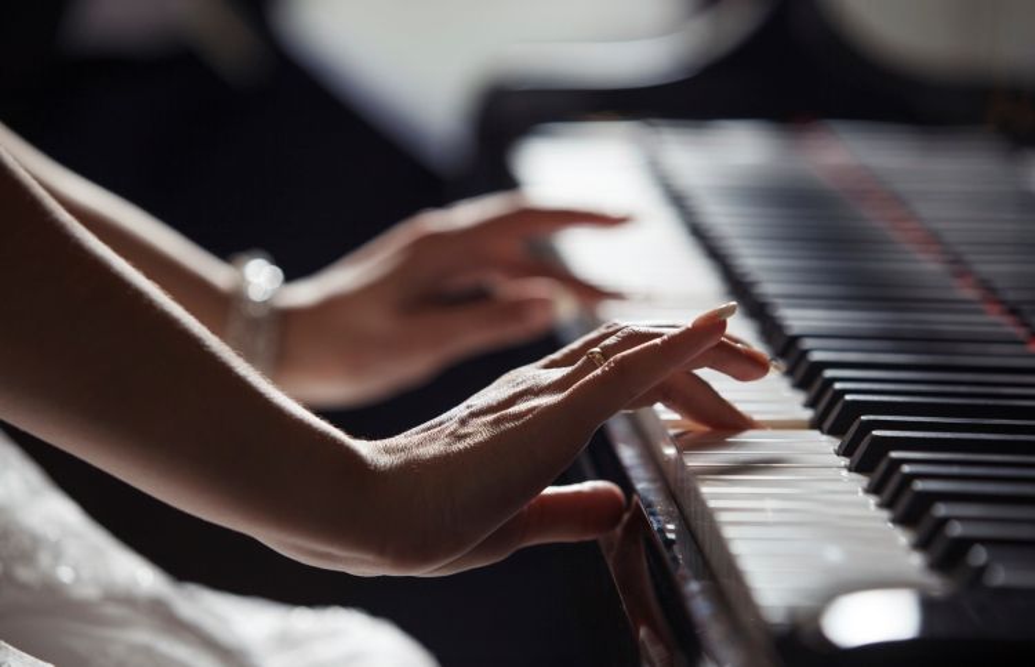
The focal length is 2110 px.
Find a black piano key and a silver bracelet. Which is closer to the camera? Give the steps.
Black piano key: at (888, 333), depth ≈ 76.0 cm
Silver bracelet: at (255, 310), depth ≈ 96.9 cm
Compare the depths: 76.0 < 96.9
Closer: black piano key
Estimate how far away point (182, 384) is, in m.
0.608
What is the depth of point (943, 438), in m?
0.646
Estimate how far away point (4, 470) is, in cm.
80.4
